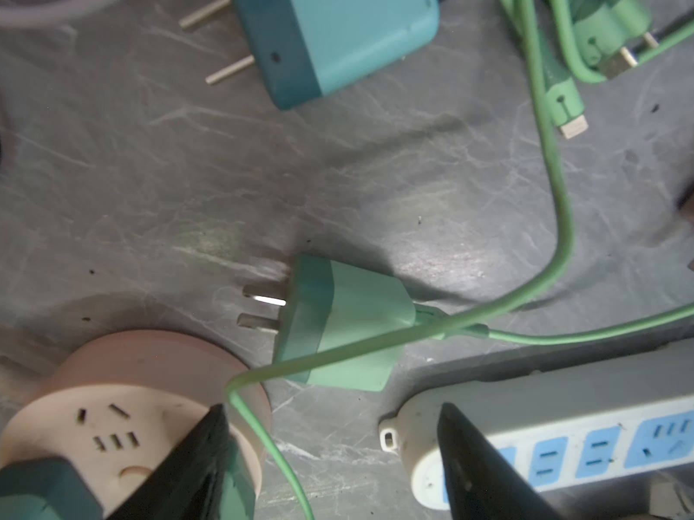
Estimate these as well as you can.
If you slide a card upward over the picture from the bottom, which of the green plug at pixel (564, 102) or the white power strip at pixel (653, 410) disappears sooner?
the white power strip
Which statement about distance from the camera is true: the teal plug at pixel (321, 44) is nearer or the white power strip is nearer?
the teal plug is nearer
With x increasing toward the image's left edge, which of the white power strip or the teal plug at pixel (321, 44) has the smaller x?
the white power strip
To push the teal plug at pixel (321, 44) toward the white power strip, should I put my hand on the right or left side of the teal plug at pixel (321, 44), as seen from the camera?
left
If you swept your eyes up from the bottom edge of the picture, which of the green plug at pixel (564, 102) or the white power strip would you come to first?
the white power strip
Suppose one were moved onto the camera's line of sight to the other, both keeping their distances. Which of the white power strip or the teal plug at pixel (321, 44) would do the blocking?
the teal plug
